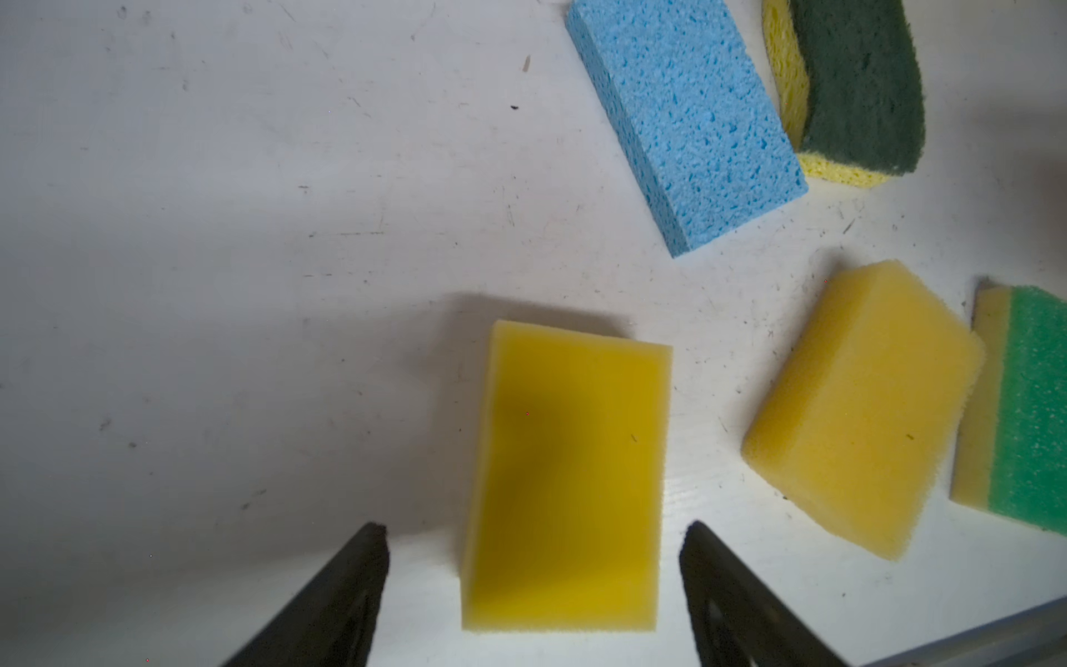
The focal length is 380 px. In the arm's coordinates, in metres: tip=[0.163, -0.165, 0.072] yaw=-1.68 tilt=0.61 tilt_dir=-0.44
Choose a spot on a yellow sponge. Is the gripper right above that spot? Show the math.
Yellow sponge: at (561, 557)
Where the gripper would land: (509, 492)
Error right in the image: about 0.019 m
Error up in the image: about -0.022 m
Image right, in the arm's axes = (cos(yaw), sin(yaw)) = (cos(-1.68), sin(-1.68)) = (-0.109, -0.994)
Image up, in the arm's axes = (-sin(yaw), cos(yaw)) = (0.994, -0.109)
Move = error right * image right + error up * image up = 0.019 * (-0.109, -0.994) + (-0.022) * (0.994, -0.109) = (-0.024, -0.016) m
Goal = tip + move = (0.163, -0.165) + (-0.024, -0.016) = (0.139, -0.181) m
Distance to move = sqrt((-0.024)^2 + (-0.016)^2) = 0.029 m
Lined up (within 0.02 m)? 0.029 >= 0.02, so no
